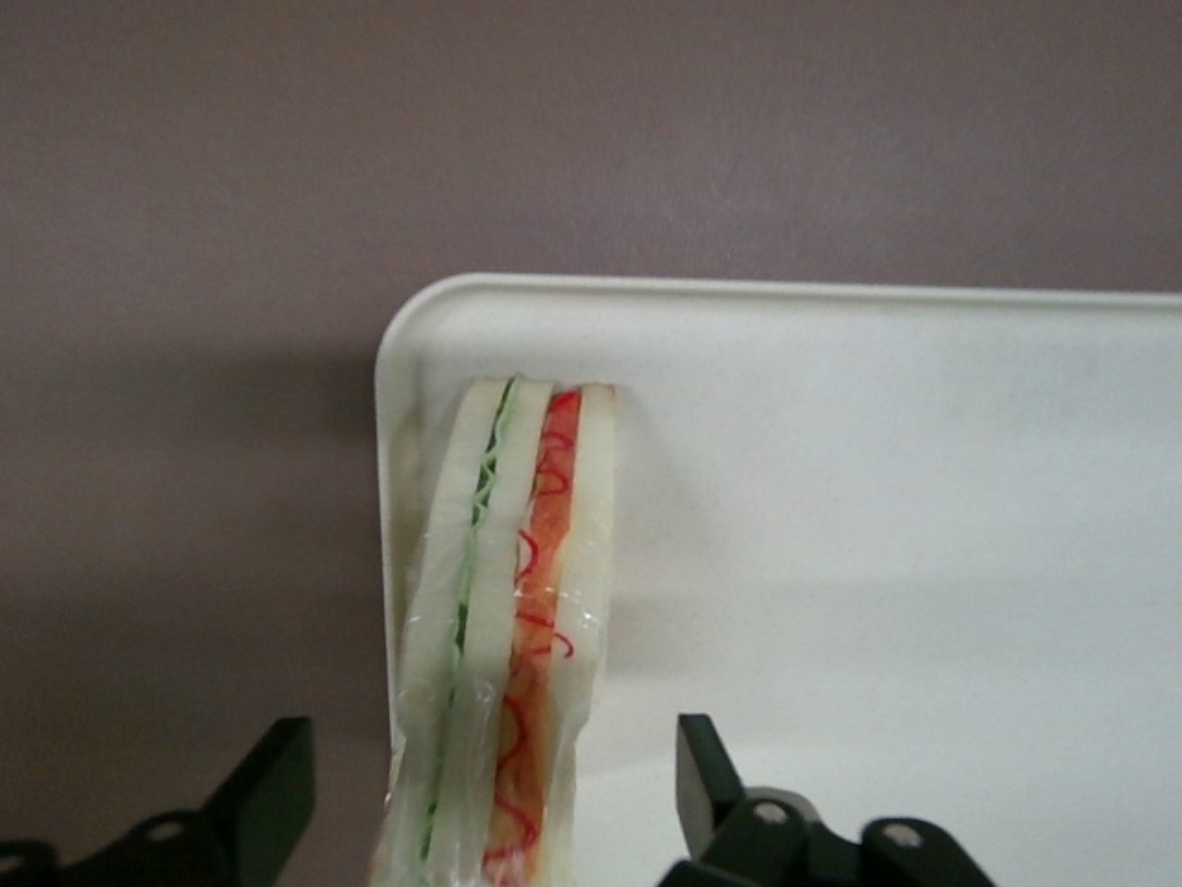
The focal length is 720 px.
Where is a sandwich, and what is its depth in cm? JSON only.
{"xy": [503, 629], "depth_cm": 18.4}
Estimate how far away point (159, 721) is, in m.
0.265
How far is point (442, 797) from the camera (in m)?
0.164
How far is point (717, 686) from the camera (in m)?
0.261
